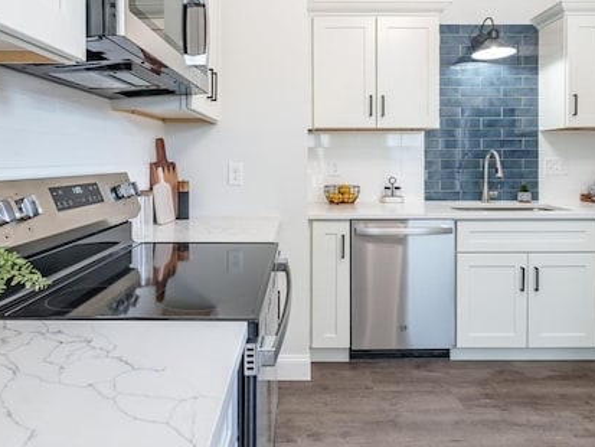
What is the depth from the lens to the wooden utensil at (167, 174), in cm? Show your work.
Edge pixels: (157, 137), (177, 214)
Actual size across the line of sight: about 39.0 cm
Size in pixels = sqrt((177 - 157)^2 + (214 - 137)^2) = 80 px
Focal length: about 490 px
Depth = focal length * actual size / size in pixels = 490 * 39.0 / 80 = 238.9 cm
